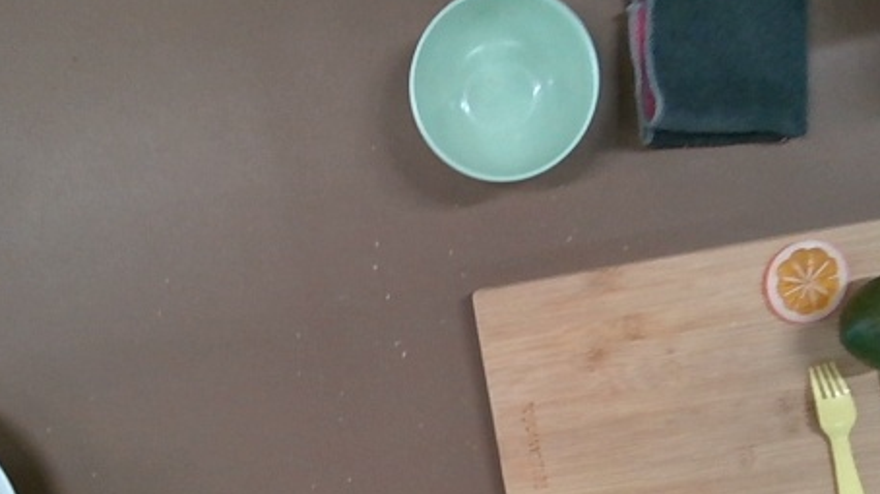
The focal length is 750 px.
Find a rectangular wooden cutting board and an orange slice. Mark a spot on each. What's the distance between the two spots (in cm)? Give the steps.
Rectangular wooden cutting board: at (663, 446), depth ~ 55.8 cm
Orange slice: at (807, 274), depth ~ 52.5 cm
Gap in the image plane ~ 15.5 cm
Depth gap = 55.8 - 52.5 = 3.3 cm
Distance = sqrt(gap in the image plane**2 + depth gap**2) = sqrt(15.5**2 + 3.3**2) = 15.8 cm
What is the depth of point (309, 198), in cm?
54.8
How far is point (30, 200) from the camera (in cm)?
55.8
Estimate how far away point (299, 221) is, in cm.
55.1
